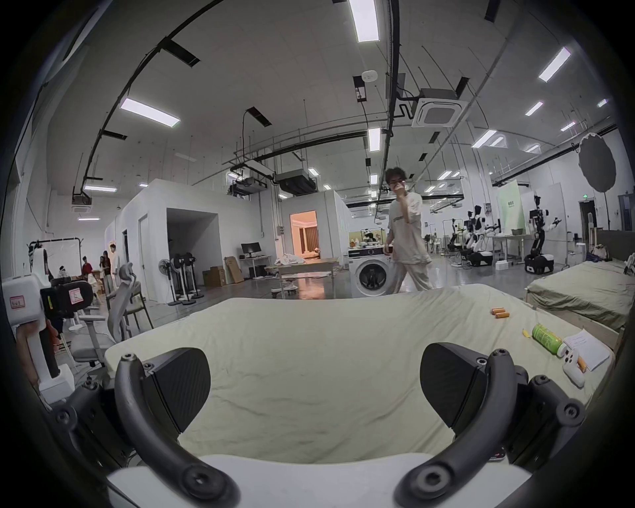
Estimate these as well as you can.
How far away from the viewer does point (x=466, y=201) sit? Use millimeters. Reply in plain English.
Looking through the camera, point (x=466, y=201) is about 5608 millimeters away.
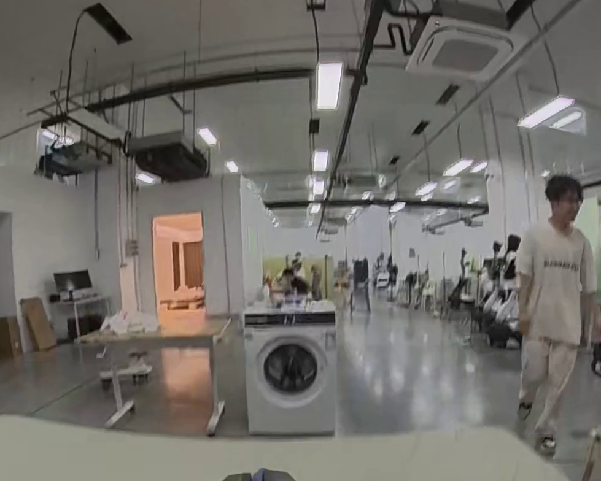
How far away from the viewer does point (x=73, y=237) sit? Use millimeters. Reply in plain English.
Looking through the camera, point (x=73, y=237) is about 6017 millimeters away.
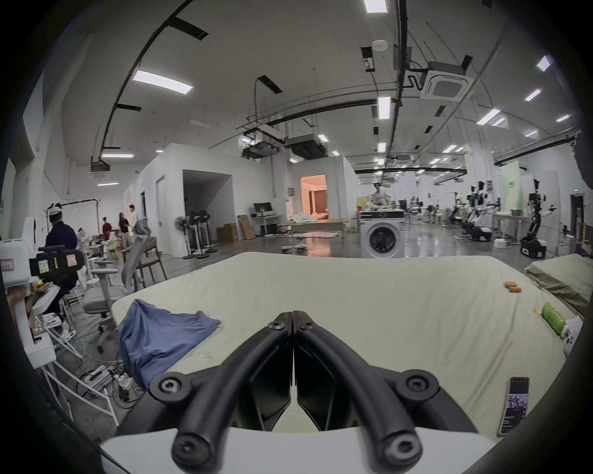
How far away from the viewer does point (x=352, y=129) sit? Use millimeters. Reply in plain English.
Looking through the camera, point (x=352, y=129) is about 7912 millimeters away.
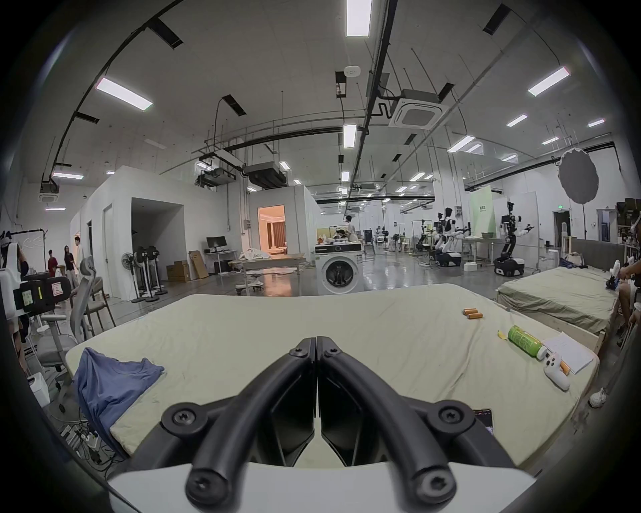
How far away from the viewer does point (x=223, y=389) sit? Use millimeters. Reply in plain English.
Looking through the camera, point (x=223, y=389) is about 387 millimeters away.
